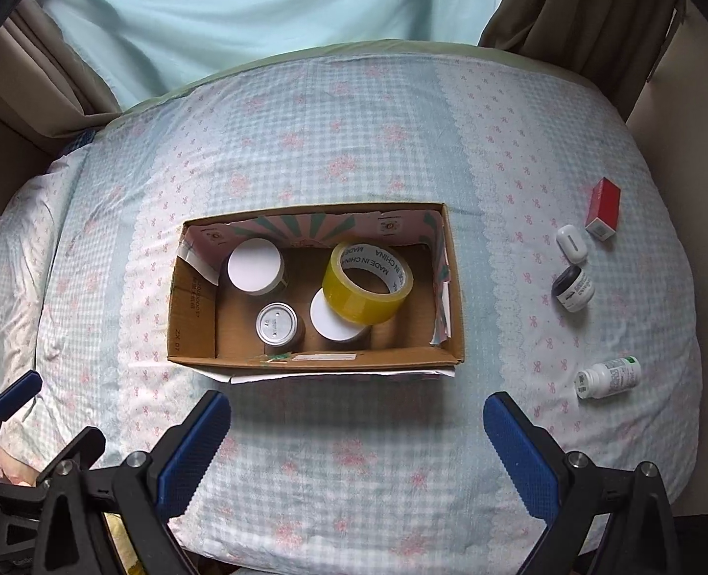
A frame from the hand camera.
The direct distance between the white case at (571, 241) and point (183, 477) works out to 49.0 cm.
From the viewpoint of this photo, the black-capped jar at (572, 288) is 31.6 cm away.
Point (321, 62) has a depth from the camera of 51.8 cm.
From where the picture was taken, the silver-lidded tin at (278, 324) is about 34.8 cm away.
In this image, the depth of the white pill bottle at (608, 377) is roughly 27.8 cm.
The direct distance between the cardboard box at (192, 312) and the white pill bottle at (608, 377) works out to 55.3 cm.
